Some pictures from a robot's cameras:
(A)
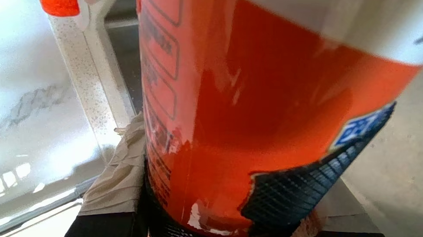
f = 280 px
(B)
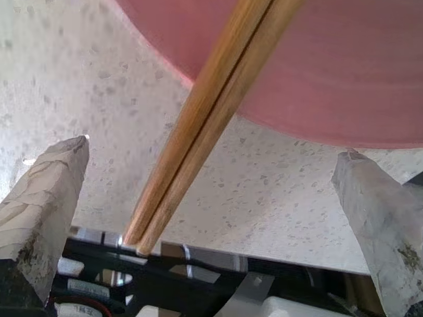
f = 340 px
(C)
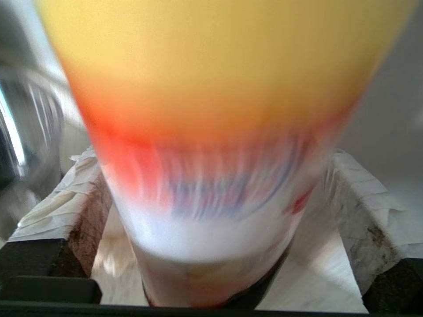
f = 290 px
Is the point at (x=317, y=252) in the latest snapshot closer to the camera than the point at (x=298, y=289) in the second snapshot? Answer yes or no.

Yes

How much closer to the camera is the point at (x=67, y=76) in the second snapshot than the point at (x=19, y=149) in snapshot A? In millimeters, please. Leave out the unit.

302

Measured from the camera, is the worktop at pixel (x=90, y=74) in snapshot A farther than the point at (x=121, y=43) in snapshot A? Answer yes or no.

Yes

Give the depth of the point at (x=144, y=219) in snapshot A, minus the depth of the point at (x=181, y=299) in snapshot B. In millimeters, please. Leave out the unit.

-267

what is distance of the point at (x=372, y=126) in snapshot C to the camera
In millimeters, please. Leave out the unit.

146

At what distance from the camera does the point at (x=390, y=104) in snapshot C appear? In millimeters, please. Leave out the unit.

135

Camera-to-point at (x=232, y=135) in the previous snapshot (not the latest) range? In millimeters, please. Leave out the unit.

161

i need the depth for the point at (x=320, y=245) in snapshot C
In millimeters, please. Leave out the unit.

191

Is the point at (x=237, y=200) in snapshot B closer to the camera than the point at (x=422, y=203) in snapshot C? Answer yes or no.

No

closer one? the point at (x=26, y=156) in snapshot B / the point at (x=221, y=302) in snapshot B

point at (x=26, y=156) in snapshot B

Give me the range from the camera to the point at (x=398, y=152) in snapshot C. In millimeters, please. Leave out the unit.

147

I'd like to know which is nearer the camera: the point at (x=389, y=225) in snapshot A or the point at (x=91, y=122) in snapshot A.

point at (x=389, y=225) in snapshot A

